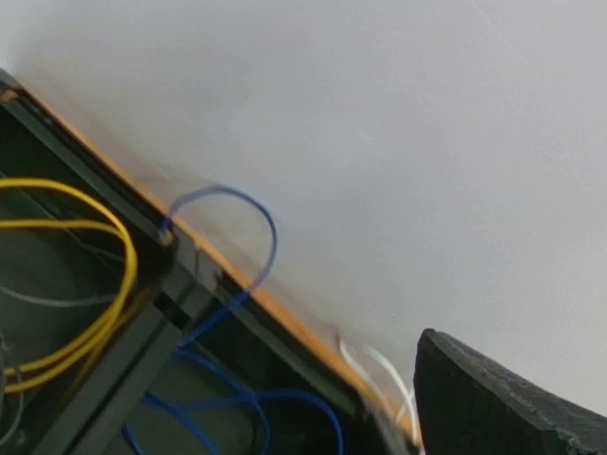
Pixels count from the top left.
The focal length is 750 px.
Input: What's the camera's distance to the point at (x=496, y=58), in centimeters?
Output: 22.2 cm or so.
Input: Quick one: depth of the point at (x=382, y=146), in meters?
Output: Depth: 0.273 m.
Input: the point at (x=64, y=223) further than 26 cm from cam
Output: Yep.
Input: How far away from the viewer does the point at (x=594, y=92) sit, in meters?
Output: 0.216 m, roughly.
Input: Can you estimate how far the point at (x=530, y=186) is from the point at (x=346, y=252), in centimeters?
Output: It comes to 10.0 cm.
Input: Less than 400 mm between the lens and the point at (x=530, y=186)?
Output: Yep.
